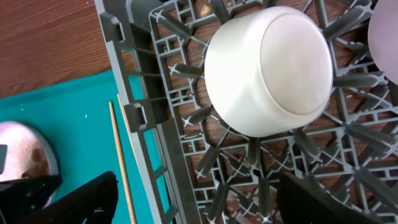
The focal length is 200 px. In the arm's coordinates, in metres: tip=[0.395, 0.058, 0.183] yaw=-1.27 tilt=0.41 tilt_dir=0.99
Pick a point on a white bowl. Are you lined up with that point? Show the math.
White bowl: at (267, 69)
Going straight down, the gripper lands at: (234, 122)
Gap right in the image ≈ 0.033 m
Gap up in the image ≈ 0.059 m
Image right, in the arm's axes = (cos(yaw), sin(yaw)) = (cos(-1.27), sin(-1.27)) = (0.296, -0.955)
Image up, in the arm's axes = (-sin(yaw), cos(yaw)) = (0.955, 0.296)
Move = gap right × image right + gap up × image up = 0.033 × (0.296, -0.955) + 0.059 × (0.955, 0.296) = (0.066, -0.014) m
New position = tip + move = (0.395, 0.058) + (0.066, -0.014) = (0.461, 0.044) m
Length of the move = √(0.066² + (-0.014)²) = 0.067 m
Lined up (within 0.02 m)? 0.067 ≥ 0.02, so no
